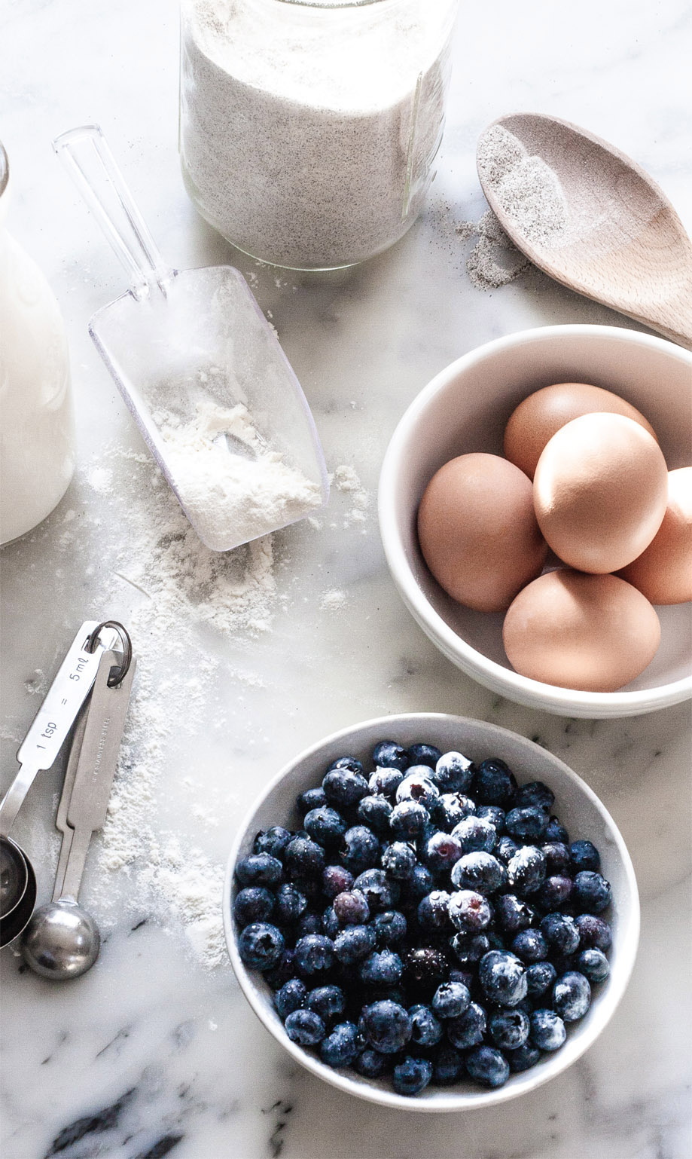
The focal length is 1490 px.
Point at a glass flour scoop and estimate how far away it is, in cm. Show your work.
Location: (199, 372)
Edge pixels: (74, 129), (279, 525)
Apparent span = √((279 - 74)² + (525 - 129)²) = 446 px
Physical span ≈ 17.2 cm
Distance = focal length · physical span / apparent span = 1490 · 17.2 / 446 = 57.5 cm
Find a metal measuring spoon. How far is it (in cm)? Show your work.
Location: (77, 820)
Edge pixels: (52, 977), (112, 655)
Apparent span = √((112 - 52)² + (977 - 655)²) = 328 px
Physical span ≈ 11.6 cm
Distance = focal length · physical span / apparent span = 1490 · 11.6 / 328 = 52.7 cm
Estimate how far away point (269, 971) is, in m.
0.489
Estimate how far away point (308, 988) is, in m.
0.485
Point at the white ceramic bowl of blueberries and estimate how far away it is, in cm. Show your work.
Location: (431, 911)
Edge pixels: (234, 852), (629, 973)
Apparent span = √((629 - 234)² + (973 - 852)²) = 413 px
Physical span ≈ 13.5 cm
Distance = focal length · physical span / apparent span = 1490 · 13.5 / 413 = 48.7 cm
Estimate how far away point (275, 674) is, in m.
0.555
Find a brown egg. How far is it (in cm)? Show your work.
Location: (480, 531)
Edge pixels: (469, 454), (493, 611)
Apparent span = √((493 - 469)² + (611 - 454)²) = 159 px
Physical span ≈ 5.5 cm
Distance = focal length · physical span / apparent span = 1490 · 5.5 / 159 = 51.5 cm
